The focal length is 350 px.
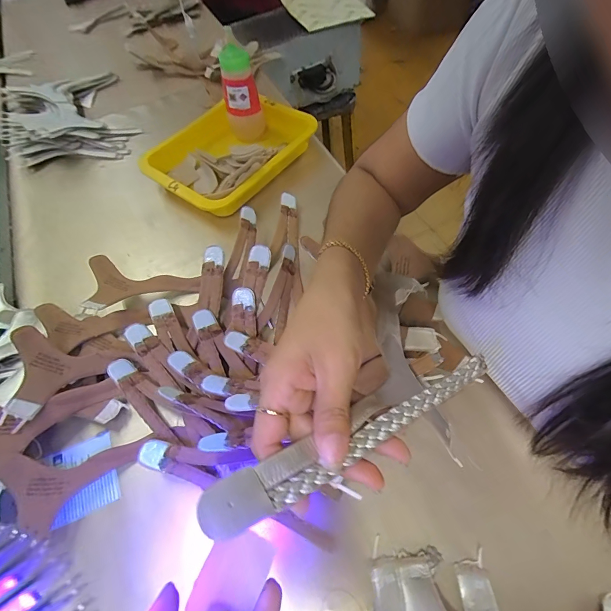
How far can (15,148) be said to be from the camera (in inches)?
23.94

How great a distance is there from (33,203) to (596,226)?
0.713 m

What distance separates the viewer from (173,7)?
909mm

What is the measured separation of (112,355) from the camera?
1.333ft

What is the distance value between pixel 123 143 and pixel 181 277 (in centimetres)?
35.0

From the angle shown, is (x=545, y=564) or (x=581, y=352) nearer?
(x=581, y=352)

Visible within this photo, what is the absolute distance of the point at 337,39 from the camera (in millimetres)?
882

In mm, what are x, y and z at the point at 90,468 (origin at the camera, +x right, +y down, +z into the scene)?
(-216, 163, 352)

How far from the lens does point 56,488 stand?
0.337 m

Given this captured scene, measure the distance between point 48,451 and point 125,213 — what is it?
0.355 metres

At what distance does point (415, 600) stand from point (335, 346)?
0.247m

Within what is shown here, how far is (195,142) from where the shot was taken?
0.595 m

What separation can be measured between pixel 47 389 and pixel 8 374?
74mm

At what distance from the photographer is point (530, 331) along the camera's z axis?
0.235m

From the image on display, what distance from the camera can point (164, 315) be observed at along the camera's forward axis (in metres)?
0.421

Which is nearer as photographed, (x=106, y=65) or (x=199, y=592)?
(x=199, y=592)

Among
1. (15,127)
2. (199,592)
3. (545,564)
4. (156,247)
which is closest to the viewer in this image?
(199,592)

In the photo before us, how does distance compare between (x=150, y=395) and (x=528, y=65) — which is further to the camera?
(x=150, y=395)

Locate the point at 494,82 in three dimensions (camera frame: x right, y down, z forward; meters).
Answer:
(0.117, -0.138, 0.217)

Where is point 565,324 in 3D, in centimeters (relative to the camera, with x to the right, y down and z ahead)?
(15.9, 1.2, 21.5)

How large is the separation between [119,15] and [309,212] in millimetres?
859

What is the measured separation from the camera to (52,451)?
1.245 ft

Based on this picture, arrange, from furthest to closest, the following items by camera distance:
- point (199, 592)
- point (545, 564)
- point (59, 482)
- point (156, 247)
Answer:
1. point (156, 247)
2. point (59, 482)
3. point (545, 564)
4. point (199, 592)
